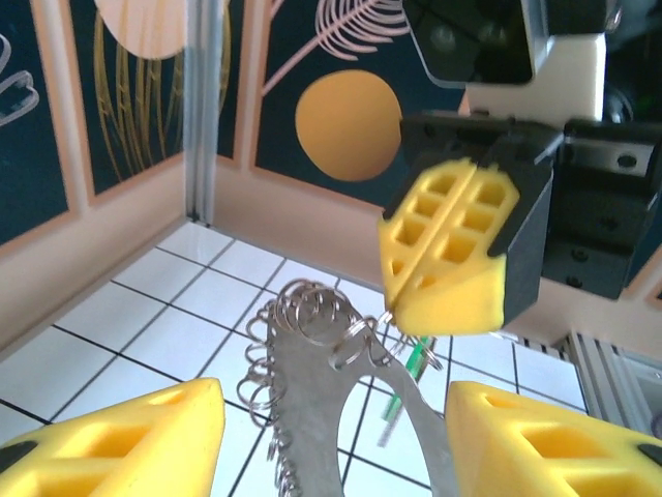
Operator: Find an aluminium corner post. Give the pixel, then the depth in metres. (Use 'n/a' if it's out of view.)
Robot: (202, 105), 0.69 meters
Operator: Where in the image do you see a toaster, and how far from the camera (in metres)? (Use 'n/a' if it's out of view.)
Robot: n/a
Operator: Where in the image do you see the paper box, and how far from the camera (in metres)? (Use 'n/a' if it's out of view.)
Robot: n/a
